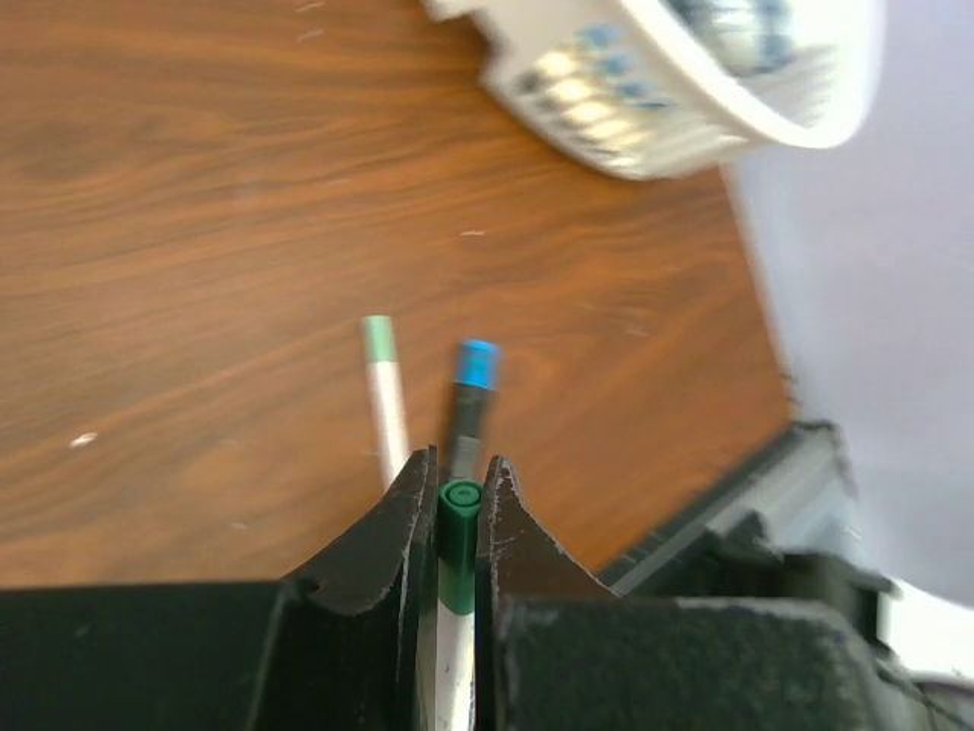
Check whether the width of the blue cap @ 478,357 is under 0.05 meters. Yes.
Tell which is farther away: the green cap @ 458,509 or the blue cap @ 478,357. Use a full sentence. From the camera's viewpoint, the farther of the green cap @ 458,509 and the blue cap @ 478,357 is the blue cap.
